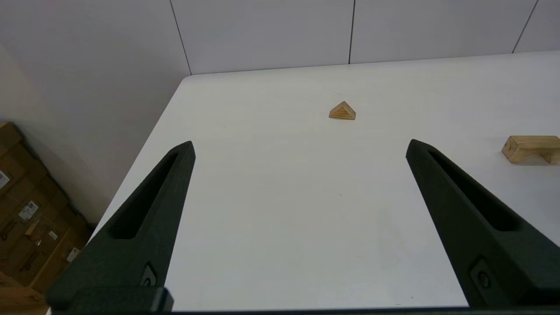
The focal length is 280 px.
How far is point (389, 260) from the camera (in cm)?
30.6
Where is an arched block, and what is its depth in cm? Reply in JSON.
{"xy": [531, 149], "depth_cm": 38.6}
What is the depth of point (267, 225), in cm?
35.0
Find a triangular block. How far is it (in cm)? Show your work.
Pixel: (343, 110)
Opposite edges: (331, 109), (354, 111)
Size in the image = sqrt((354 - 331)^2 + (111 - 109)^2) = 23 px
Actual size ≈ 4.2 cm
Depth = focal length * actual size / size in the image = 280 * 4.2 / 23 = 51.1 cm
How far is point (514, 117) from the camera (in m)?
0.494
